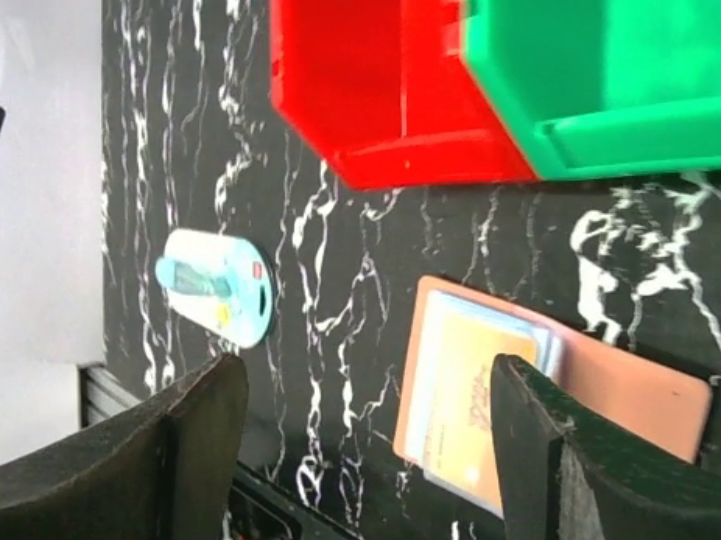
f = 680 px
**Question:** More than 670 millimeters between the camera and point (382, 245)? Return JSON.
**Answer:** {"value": false}

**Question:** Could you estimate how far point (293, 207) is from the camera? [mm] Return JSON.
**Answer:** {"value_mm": 455}

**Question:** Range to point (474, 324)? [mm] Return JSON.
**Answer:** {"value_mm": 326}

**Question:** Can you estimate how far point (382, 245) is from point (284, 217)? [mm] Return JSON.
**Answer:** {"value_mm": 101}

